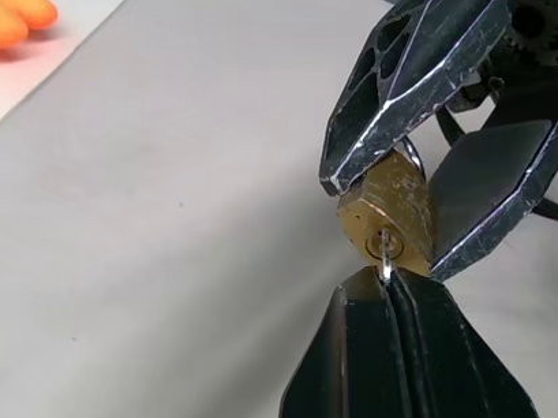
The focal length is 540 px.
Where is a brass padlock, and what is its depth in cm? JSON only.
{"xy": [388, 201], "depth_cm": 10.2}
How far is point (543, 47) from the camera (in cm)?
13.1
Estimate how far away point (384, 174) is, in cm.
10.5
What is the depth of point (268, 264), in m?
0.269
